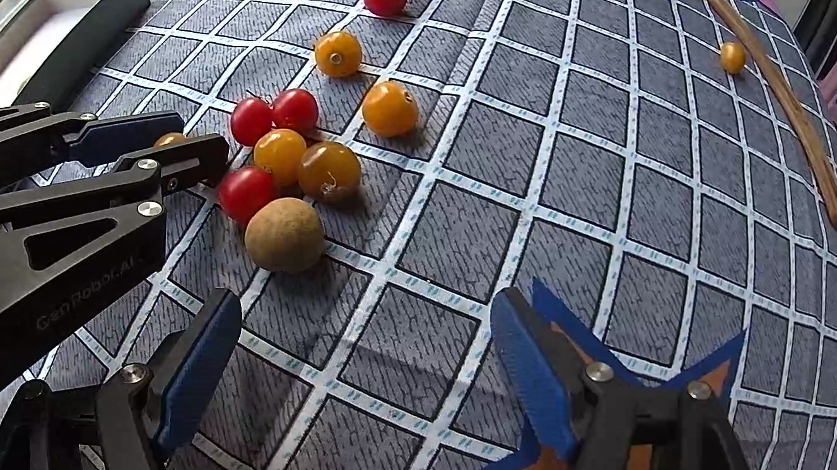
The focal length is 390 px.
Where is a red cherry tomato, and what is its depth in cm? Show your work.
Position in the image: (246, 190)
Opposite edges: (223, 211), (266, 172)
Size in the image = sqrt((266 - 223)^2 + (211 - 172)^2) = 58 px
Physical size: about 2.2 cm
Distance from the camera = focal length * physical size / size in the image = 390 * 2.2 / 58 = 14.8 cm
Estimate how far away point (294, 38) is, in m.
0.19
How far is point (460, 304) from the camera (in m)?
0.12
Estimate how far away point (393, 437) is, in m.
0.10
